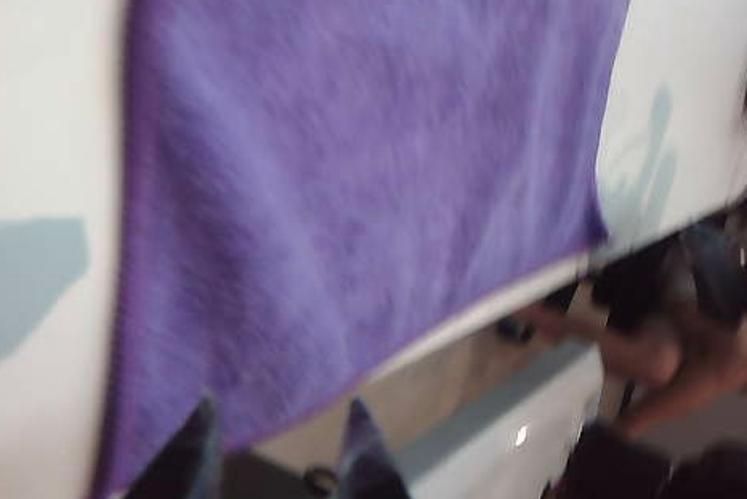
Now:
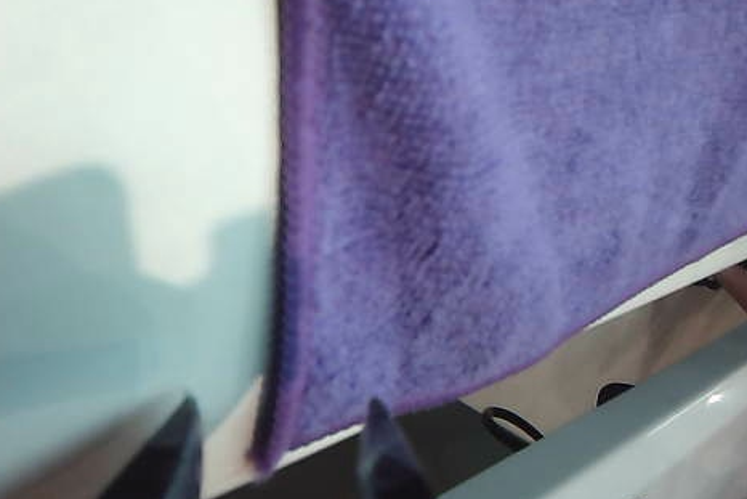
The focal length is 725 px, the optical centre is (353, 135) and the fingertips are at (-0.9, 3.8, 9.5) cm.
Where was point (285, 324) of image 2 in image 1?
[118, 388]
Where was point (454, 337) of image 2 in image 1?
[258, 391]
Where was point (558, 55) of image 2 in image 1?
[334, 170]
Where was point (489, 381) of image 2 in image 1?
[289, 427]
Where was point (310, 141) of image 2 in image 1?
[143, 248]
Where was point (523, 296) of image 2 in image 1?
[314, 353]
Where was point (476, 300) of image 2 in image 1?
[276, 359]
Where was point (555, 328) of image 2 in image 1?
[342, 378]
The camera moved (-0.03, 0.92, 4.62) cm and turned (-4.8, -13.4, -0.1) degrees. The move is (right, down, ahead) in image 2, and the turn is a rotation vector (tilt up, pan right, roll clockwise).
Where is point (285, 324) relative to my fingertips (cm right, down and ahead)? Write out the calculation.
In image 1: (118, 388)
Lens distortion: small, but the point shifts too little to triangulate reliably
Estimated depth ≈ 11.7 cm
Right of the camera = (x - centre x) × depth / focal length = (285 - 353) × 11.7 / 725 = -1.1 cm
Down from the camera = (y - centre y) × depth / focal length = (324 - 135) × 11.7 / 725 = 3.1 cm
From the fingertips = (right, down, depth) - fingertips = (-1.1, 3.1, 11.7) - (-0.9, 3.8, 9.5) = (-0.2, -0.7, 2.2) cm
Between the fingers? no
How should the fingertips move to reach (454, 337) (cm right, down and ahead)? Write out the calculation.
In image 1: (258, 391)
Lens distortion: small
Corrected for the turn = (258, 391) rotated by (4.8, 13.4, 0.1) degrees = (428, 324)
Shift in x = 428 - 454 = -26 px
Pixels from centre = 428 - 353 = 75 px
Depth = (focal length × move right - pixels from centre × move ahead) / shift = (725 × (-0.03) - 75 × 4.62) / (-26) = (-21.75 - 346.5) / (-26) = -368.25 / (-26) = 14.2 cm
Right of the camera = (x - centre x) × depth / focal length = (454 - 353) × 14.2 / 725 = 2.0 cm
Down from the camera = (y - centre y) × depth / focal length = (337 - 135) × 14.2 / 725 = 4.0 cm
From the fingertips = (right, down, depth) - fingertips = (2.0, 4.0, 14.2) - (-0.9, 3.8, 9.5) = (2.9, 0.2, 4.7) cm
Between the fingers? no
